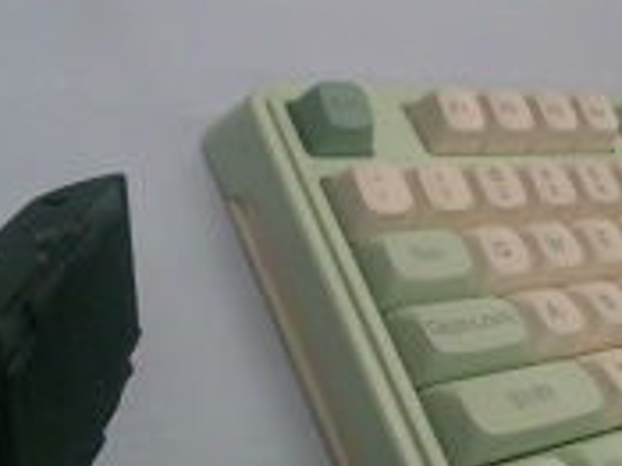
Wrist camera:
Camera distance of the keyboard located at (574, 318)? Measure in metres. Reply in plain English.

The keyboard located at (574, 318) sits 0.182 metres from the camera.

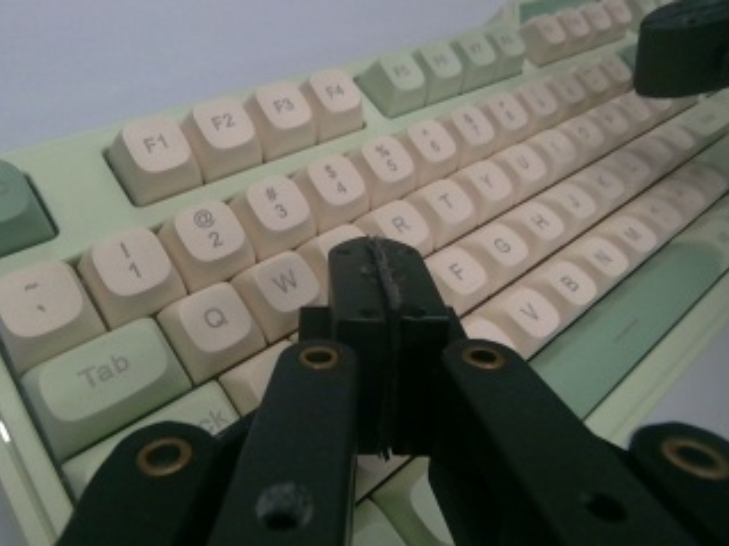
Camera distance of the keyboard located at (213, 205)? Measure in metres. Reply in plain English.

The keyboard located at (213, 205) sits 0.113 metres from the camera.

